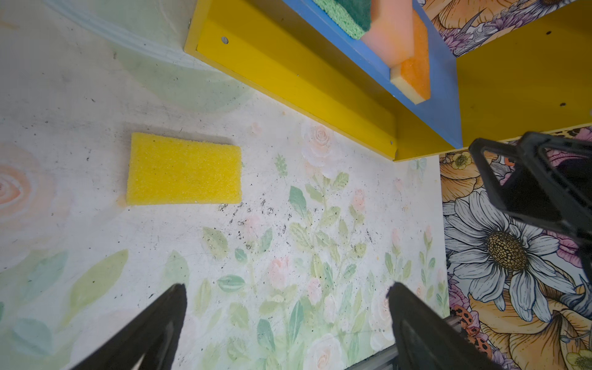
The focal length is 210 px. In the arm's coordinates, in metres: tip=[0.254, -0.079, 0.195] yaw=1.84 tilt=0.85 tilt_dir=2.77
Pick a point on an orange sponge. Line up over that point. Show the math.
Orange sponge: at (410, 75)
Where the gripper would land: (196, 250)
Gap right in the image ≈ 0.207 m
Gap up in the image ≈ 0.201 m
Image right, in the arm's axes = (cos(yaw), sin(yaw)) = (cos(1.84), sin(1.84)) = (-0.266, 0.964)
Image up, in the arm's axes = (-sin(yaw), cos(yaw)) = (-0.964, -0.266)
Move = gap right * image right + gap up * image up = 0.207 * (-0.266, 0.964) + 0.201 * (-0.964, -0.266) = (-0.249, 0.146) m
New position = tip + move = (0.254, -0.079) + (-0.249, 0.146) = (0.005, 0.067) m
Distance to move = sqrt((-0.249)^2 + 0.146^2) = 0.289 m
Lined up to begin with (within 0.02 m)? 0.289 >= 0.02, so no
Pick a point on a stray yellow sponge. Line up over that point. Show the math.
Stray yellow sponge: at (179, 171)
Where the gripper would land: (196, 250)
Gap right in the image ≈ -0.026 m
Gap up in the image ≈ 0.082 m
Image right, in the arm's axes = (cos(yaw), sin(yaw)) = (cos(1.84), sin(1.84)) = (-0.266, 0.964)
Image up, in the arm's axes = (-sin(yaw), cos(yaw)) = (-0.964, -0.266)
Move = gap right * image right + gap up * image up = -0.026 * (-0.266, 0.964) + 0.082 * (-0.964, -0.266) = (-0.072, -0.047) m
New position = tip + move = (0.254, -0.079) + (-0.072, -0.047) = (0.182, -0.126) m
Distance to move = sqrt((-0.072)^2 + (-0.047)^2) = 0.086 m
Lined up to begin with (within 0.02 m)? 0.086 >= 0.02, so no
